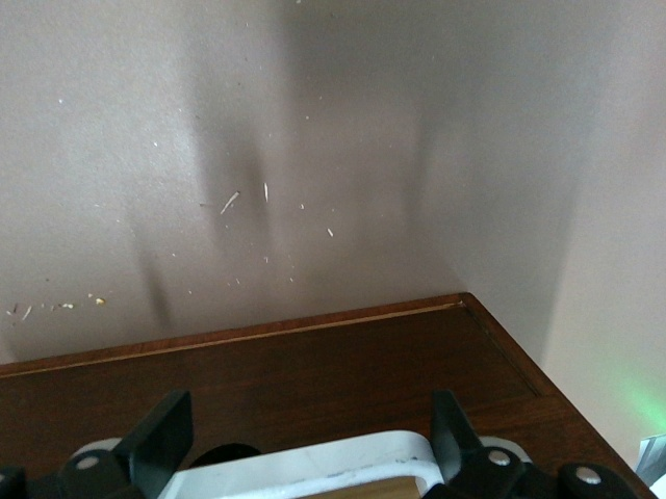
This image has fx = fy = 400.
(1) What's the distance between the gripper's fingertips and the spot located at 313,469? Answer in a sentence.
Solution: The spot located at 313,469 lies roughly 3.2 cm from the fingertips.
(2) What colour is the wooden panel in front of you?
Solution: The wooden panel is dark reddish-brown.
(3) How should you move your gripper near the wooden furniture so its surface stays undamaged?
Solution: Slowly, without scraping it
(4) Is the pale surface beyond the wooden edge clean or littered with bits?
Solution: Littered with small bits
